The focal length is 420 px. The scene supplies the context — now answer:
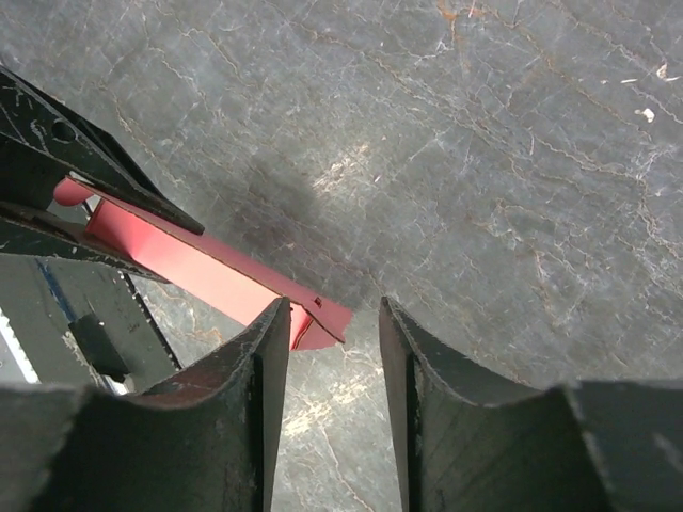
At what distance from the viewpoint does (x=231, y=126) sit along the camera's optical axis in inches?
11.87

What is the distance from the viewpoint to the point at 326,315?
19.8 cm

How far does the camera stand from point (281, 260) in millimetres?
295

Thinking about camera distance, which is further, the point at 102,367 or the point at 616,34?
the point at 102,367

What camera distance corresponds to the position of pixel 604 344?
25.0 cm

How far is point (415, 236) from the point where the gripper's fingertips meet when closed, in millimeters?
138

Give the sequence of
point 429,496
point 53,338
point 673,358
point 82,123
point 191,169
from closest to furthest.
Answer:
point 429,496, point 82,123, point 673,358, point 191,169, point 53,338

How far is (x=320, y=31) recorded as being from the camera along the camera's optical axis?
0.286 m

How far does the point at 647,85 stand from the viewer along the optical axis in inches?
9.53

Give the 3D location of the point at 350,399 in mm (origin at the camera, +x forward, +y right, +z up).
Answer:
(285, 7, -98)

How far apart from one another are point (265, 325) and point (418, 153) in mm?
194

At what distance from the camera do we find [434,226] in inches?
10.66

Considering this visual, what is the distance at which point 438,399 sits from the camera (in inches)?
2.59

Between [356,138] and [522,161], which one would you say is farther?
[356,138]

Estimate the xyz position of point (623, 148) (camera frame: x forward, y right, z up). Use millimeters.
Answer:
(245, 169, 64)

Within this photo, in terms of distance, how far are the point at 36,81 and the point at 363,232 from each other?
30.1 centimetres

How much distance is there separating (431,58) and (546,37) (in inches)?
2.74

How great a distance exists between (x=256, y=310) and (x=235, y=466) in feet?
0.387

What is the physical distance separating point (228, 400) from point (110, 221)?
0.173 m

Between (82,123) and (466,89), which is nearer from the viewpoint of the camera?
(82,123)

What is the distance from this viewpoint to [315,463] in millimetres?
292

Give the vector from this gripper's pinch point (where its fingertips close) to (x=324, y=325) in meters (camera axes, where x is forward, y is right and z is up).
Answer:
(0.042, -0.004, -0.013)

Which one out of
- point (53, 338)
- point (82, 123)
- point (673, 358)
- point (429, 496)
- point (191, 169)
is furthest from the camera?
point (53, 338)

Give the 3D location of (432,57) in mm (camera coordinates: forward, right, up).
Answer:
(269, 60, 130)

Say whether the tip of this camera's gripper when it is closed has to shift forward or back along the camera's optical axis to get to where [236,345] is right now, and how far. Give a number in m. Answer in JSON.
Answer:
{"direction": "back", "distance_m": 0.049}

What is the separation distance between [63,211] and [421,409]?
1.137ft

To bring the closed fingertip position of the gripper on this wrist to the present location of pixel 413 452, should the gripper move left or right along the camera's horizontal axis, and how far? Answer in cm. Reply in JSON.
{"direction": "right", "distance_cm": 1.7}
